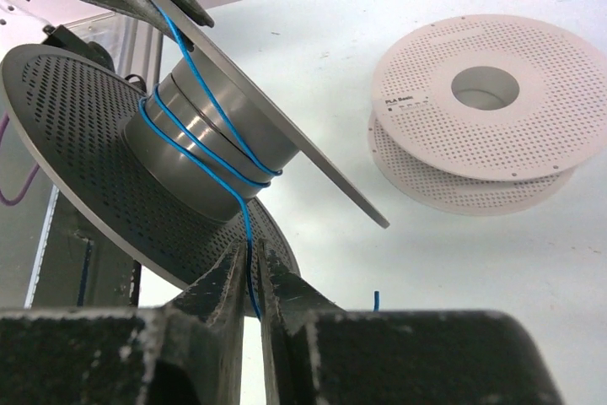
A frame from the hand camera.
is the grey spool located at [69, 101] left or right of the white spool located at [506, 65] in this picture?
left

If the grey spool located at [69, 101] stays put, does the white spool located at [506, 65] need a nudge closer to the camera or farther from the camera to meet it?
closer

